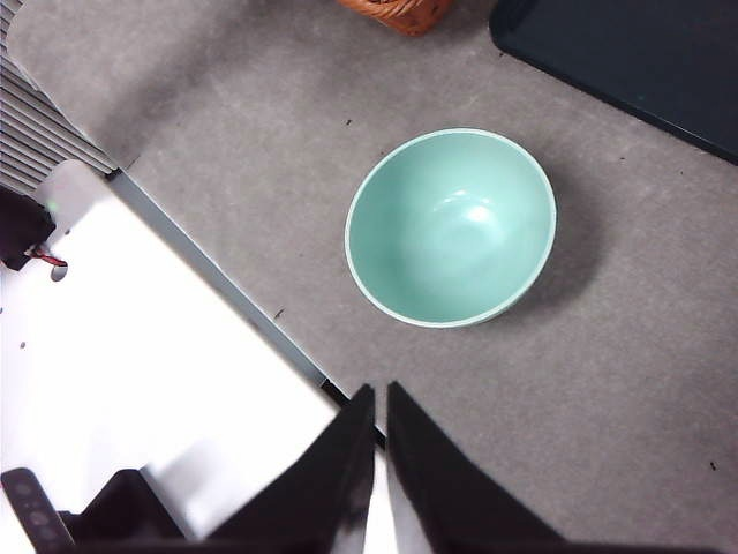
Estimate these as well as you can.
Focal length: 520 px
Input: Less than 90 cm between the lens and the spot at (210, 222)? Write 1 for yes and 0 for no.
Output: 1
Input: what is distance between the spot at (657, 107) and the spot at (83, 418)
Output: It's about 45.9 cm.
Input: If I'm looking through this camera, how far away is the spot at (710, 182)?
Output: That's 30.2 cm.
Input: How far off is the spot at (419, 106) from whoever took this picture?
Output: The depth is 38.7 cm.
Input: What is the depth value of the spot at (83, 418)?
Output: That's 40.2 cm.
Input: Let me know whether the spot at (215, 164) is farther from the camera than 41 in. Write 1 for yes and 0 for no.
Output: 0
